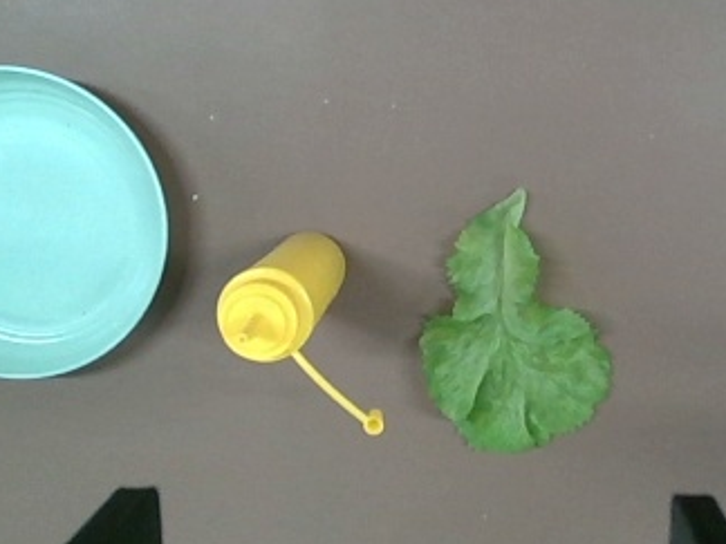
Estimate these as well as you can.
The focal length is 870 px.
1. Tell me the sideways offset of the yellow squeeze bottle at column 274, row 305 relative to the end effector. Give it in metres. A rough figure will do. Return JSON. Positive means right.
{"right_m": -0.09}
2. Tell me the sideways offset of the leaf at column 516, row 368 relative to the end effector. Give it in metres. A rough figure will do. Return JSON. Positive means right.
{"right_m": 0.04}
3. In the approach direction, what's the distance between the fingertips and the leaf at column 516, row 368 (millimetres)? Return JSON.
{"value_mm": 388}
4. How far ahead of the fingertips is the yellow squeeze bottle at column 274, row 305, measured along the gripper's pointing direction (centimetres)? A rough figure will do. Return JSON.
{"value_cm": 25}
